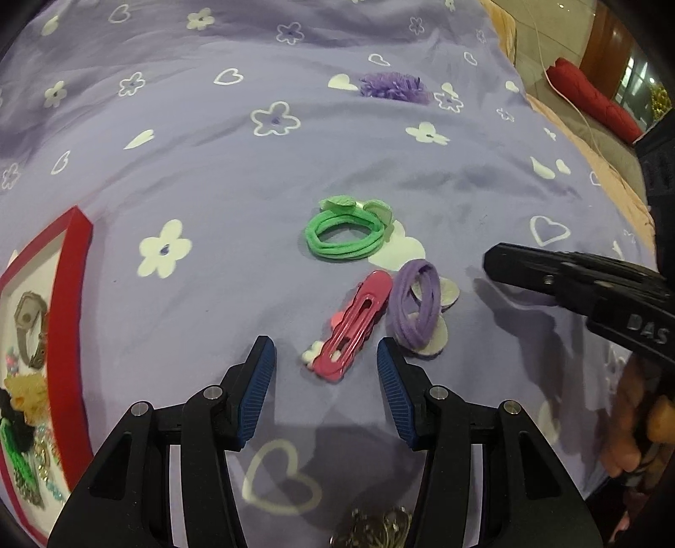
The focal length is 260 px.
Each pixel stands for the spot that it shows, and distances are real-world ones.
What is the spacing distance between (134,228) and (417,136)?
0.253 m

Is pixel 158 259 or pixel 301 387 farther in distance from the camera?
pixel 158 259

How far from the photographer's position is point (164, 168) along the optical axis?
0.173 m

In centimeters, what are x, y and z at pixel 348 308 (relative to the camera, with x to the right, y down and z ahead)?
(1.1, 1.5, 12.8)

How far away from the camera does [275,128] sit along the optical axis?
0.198 metres

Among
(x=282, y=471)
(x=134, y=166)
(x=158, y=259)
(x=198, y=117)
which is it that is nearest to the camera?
(x=282, y=471)

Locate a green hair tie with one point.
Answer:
(344, 229)

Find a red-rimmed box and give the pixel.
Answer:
(70,320)

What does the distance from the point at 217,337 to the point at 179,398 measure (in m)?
0.039

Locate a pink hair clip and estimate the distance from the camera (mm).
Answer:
[352, 326], 123 mm

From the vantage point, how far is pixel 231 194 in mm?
163

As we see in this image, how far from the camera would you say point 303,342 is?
12.3 centimetres

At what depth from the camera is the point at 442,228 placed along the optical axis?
159 millimetres

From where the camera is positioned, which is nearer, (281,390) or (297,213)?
(281,390)

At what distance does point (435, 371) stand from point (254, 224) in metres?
0.132

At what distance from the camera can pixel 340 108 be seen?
8.30 inches

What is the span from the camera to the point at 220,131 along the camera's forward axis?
0.625 feet

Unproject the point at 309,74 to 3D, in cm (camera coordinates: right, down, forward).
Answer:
(-2.1, -26.0, 26.0)

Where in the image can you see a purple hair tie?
(414, 307)

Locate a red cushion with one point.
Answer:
(594, 99)

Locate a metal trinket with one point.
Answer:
(375, 528)

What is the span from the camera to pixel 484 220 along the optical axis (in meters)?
0.166

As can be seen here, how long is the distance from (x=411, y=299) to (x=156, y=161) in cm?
22.7
